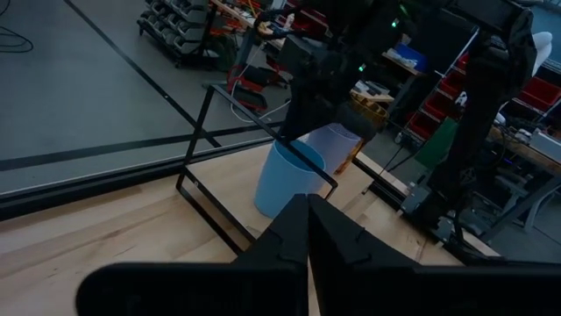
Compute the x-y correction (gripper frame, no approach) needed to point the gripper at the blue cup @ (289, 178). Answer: left: 0.2 centimetres; down: 8.9 centimetres
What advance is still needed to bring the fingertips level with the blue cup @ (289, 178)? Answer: 23.4 centimetres
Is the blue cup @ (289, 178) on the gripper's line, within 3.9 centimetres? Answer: no
